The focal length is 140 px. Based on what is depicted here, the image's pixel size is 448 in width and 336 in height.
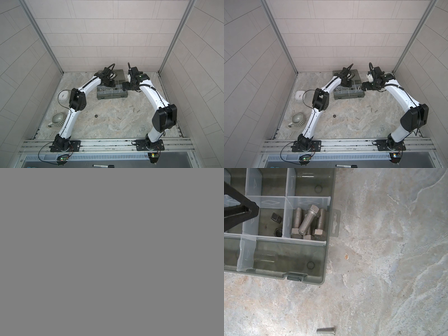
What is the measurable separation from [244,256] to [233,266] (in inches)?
2.77

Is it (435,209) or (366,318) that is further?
(435,209)

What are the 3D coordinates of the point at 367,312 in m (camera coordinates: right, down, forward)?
(0.057, 0.111, 0.279)

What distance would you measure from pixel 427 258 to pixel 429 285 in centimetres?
4.6

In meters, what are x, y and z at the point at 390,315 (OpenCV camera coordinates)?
(0.098, 0.113, 0.283)

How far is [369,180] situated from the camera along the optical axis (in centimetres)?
29.3

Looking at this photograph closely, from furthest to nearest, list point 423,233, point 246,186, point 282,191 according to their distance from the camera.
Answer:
1. point 423,233
2. point 282,191
3. point 246,186

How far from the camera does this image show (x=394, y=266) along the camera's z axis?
11.38 inches

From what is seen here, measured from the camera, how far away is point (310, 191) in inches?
11.08

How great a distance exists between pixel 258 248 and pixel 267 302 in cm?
11.1

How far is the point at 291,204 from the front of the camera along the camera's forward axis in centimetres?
25.0

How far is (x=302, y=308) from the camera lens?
0.875ft

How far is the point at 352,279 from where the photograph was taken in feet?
0.919

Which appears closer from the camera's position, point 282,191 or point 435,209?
point 282,191

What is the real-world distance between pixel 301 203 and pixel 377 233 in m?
0.150

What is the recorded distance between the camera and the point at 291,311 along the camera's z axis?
26.4 cm

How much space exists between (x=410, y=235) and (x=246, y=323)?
369mm

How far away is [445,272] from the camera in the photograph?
29.6 cm

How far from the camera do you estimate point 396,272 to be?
0.289 meters

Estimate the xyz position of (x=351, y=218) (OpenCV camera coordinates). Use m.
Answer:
(0.024, -0.058, 0.286)

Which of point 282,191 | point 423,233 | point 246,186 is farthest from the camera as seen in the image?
point 423,233

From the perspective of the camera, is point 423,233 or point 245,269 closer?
point 245,269

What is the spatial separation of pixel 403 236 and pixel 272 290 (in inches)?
10.66
